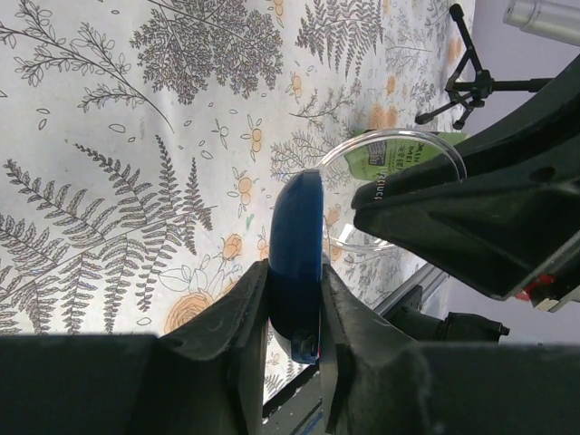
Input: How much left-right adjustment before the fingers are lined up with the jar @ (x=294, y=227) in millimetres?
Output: right 1 mm
